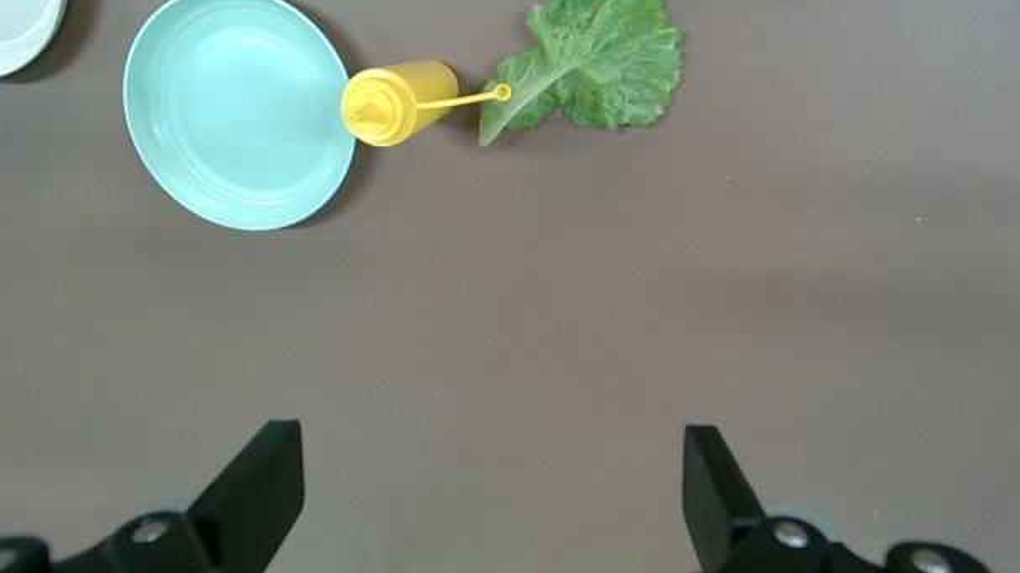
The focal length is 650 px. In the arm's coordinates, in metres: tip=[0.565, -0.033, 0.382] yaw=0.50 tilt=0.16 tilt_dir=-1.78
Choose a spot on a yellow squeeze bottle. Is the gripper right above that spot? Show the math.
Yellow squeeze bottle: pixel (402, 103)
Where the gripper would land: (572, 166)
Gap right in the image ≈ -0.094 m
Gap up in the image ≈ 0.064 m
Image right, in the arm's axes = (cos(yaw), sin(yaw)) = (cos(0.50), sin(0.50)) = (0.878, 0.479)
Image up, in the arm's axes = (-sin(yaw), cos(yaw)) = (-0.479, 0.878)
Move = gap right * image right + gap up * image up = -0.094 * (0.878, 0.479) + 0.064 * (-0.479, 0.878) = (-0.113, 0.011) m
New position = tip + move = (0.565, -0.033) + (-0.113, 0.011) = (0.452, -0.022) m
Length of the move = sqrt((-0.113)^2 + 0.011^2) = 0.114 m
Lined up (within 0.02 m)? 0.114 >= 0.02, so no
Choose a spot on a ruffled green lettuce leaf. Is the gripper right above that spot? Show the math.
Ruffled green lettuce leaf: pixel (592, 63)
Where the gripper would land: (572, 166)
Gap right in the image ≈ 0.016 m
Gap up in the image ≈ 0.084 m
Image right, in the arm's axes = (cos(yaw), sin(yaw)) = (cos(0.50), sin(0.50)) = (0.878, 0.479)
Image up, in the arm's axes = (-sin(yaw), cos(yaw)) = (-0.479, 0.878)
Move = gap right * image right + gap up * image up = 0.016 * (0.878, 0.479) + 0.084 * (-0.479, 0.878) = (-0.026, 0.081) m
New position = tip + move = (0.565, -0.033) + (-0.026, 0.081) = (0.539, 0.048) m
Length of the move = sqrt((-0.026)^2 + 0.081^2) = 0.085 m
Lined up (within 0.02 m)? 0.085 >= 0.02, so no
